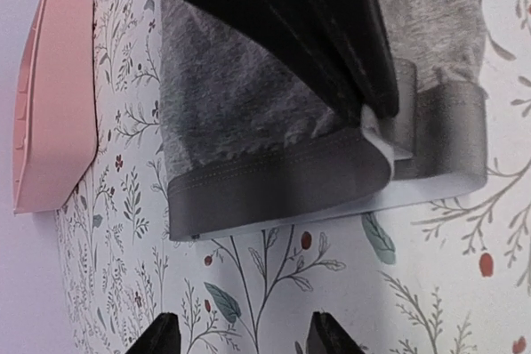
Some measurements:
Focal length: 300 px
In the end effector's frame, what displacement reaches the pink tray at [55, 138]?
left 19.2 cm / up 0.5 cm / forward 19.3 cm

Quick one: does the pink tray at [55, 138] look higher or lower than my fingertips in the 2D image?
higher

